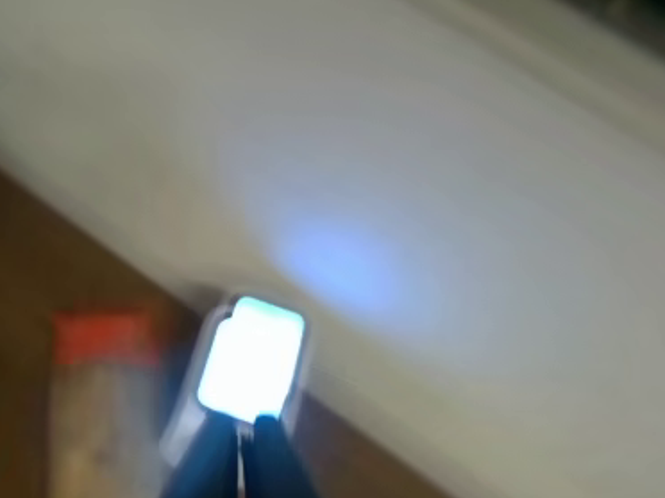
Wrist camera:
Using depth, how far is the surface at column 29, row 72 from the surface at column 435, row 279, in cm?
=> 40.8 cm
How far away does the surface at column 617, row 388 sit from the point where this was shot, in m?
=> 0.442 m
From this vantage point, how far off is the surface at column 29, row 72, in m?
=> 0.501 m
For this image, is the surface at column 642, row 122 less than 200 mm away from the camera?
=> no
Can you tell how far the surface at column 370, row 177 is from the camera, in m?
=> 0.422 m
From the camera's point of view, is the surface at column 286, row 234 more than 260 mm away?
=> yes
